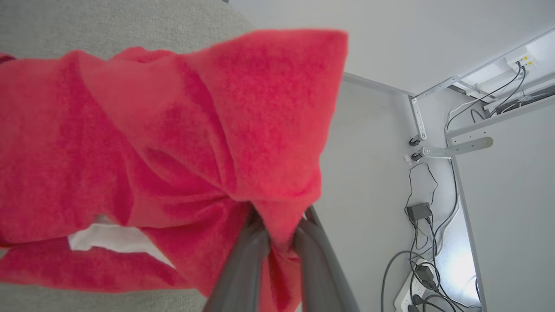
**Let me know the depth of the point at 65,14.**
19.8 centimetres.

**Give me the range from the camera to the point at 171,40.**
25.1 centimetres.

**Can you tell how far the point at 123,17 is from the camera?**
22.9 centimetres.

**What is the depth value of the point at 194,40?**
27.1 centimetres.

**Range to the point at 118,20?**
22.5 centimetres.

**does the point at 171,34 sit further than 40 centimetres away from the lens
(yes/no)**
No.

